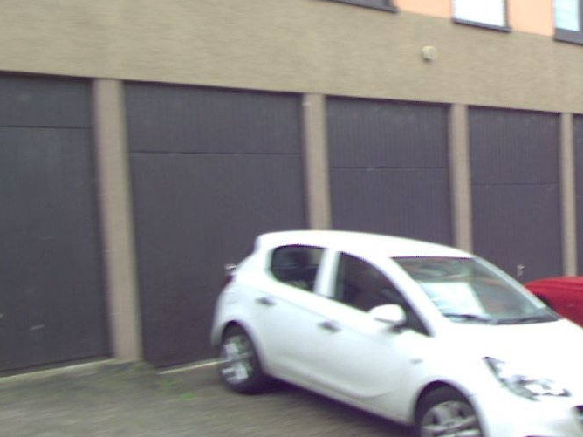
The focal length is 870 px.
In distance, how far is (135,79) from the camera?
8.90m

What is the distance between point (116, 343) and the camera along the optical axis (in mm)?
8641

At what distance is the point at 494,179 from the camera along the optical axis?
39.8ft

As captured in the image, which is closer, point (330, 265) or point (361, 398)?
point (361, 398)

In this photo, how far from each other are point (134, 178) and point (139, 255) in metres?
0.72

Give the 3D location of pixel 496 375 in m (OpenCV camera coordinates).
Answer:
(1.38, 1.01, 5.66)

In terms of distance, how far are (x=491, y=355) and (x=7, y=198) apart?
4661 millimetres

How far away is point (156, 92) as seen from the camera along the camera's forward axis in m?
9.01

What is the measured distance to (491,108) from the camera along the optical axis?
1208 cm

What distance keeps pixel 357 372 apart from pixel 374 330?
0.37 metres

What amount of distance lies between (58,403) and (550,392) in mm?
4009

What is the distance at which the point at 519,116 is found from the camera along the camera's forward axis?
12447 millimetres

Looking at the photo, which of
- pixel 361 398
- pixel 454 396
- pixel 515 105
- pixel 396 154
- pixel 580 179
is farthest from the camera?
pixel 580 179

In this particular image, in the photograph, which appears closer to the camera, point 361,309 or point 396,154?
point 361,309

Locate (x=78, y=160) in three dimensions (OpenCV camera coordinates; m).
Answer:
(-1.95, -0.51, 8.56)

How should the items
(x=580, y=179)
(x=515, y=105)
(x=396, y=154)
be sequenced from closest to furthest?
1. (x=396, y=154)
2. (x=515, y=105)
3. (x=580, y=179)

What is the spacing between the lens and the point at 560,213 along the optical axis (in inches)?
512

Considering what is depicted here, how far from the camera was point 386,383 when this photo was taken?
6355mm

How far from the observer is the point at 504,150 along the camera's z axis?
40.2ft

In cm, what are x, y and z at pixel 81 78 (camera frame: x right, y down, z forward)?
(-190, -123, 850)

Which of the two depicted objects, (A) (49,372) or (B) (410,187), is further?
(B) (410,187)

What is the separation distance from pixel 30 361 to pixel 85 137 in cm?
207

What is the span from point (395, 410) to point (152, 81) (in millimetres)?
4312
